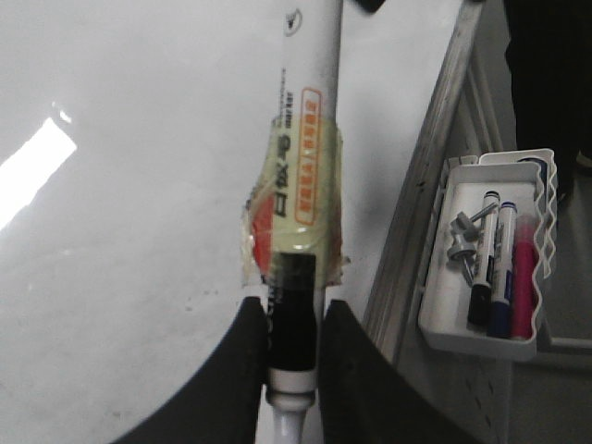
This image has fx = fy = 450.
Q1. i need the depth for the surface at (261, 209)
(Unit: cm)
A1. 11.8 centimetres.

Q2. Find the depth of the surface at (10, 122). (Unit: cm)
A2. 21.0 centimetres.

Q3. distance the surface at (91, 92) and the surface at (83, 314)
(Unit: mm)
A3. 115 millimetres.

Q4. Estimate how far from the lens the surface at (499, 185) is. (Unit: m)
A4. 0.476 metres.

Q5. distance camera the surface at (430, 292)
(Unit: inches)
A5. 15.7 inches.

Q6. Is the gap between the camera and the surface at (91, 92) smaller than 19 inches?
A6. Yes.

